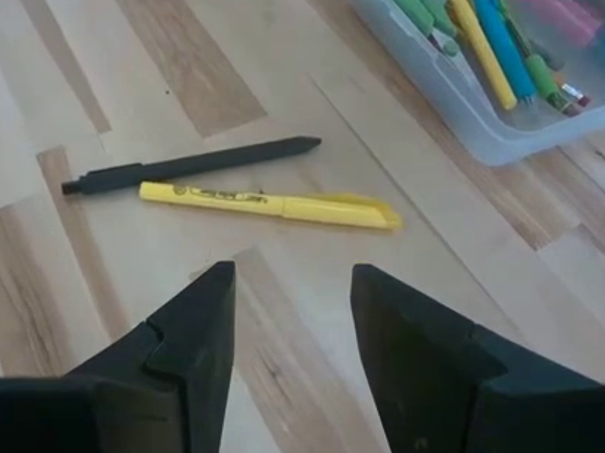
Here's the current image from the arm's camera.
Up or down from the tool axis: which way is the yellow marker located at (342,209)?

Down.

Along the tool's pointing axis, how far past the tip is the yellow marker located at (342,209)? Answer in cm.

13.9 cm.

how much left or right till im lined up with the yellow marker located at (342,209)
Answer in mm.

Right: 37 mm.

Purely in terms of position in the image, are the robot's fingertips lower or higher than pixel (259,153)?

Lower.

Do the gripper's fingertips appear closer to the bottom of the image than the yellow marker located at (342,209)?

Yes.

